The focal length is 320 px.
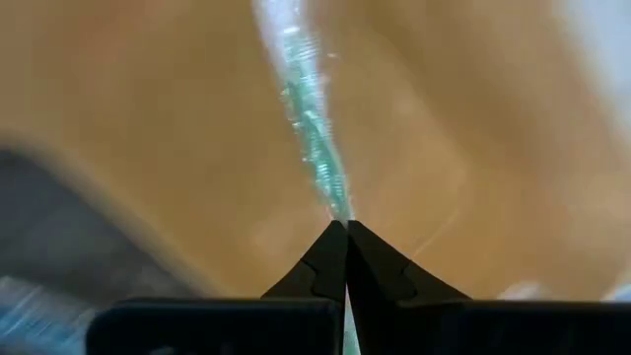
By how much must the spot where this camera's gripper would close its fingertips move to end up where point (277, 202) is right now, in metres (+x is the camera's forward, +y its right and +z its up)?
(0.049, -0.029, 0.007)

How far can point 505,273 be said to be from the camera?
19.5 centimetres

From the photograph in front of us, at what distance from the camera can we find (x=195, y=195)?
149 millimetres

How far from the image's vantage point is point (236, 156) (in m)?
0.150

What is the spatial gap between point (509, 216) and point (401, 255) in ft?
0.484

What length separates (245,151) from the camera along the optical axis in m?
0.151

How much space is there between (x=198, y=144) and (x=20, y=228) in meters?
0.083

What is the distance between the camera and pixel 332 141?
159 millimetres

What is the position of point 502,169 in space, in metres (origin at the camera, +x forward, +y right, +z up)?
(0.184, 0.108, 0.006)

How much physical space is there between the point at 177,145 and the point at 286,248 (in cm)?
7.2

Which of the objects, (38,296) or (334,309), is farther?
(38,296)

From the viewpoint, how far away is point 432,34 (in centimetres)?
16.2

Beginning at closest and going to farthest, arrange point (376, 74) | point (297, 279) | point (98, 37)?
point (297, 279) < point (98, 37) < point (376, 74)

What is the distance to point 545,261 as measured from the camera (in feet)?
0.658

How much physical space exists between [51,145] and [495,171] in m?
0.220

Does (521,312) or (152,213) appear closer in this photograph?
(521,312)

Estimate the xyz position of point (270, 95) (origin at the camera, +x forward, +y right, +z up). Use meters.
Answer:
(0.149, -0.021, 0.039)

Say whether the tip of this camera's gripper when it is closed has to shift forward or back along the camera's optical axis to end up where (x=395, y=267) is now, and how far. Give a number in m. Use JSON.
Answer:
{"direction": "back", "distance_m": 0.038}

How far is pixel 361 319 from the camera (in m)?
0.083

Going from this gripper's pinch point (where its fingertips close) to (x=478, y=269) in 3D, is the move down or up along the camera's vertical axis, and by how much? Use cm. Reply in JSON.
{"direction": "down", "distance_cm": 3.6}

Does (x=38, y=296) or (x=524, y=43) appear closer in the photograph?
(x=38, y=296)

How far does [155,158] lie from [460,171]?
157 mm

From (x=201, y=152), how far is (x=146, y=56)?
0.046m

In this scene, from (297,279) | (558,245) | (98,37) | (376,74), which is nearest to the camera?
(297,279)

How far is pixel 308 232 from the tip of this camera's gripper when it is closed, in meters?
0.057

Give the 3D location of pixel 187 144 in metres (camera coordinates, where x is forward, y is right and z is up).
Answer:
(0.145, -0.058, 0.016)

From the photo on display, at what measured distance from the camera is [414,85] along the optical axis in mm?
164
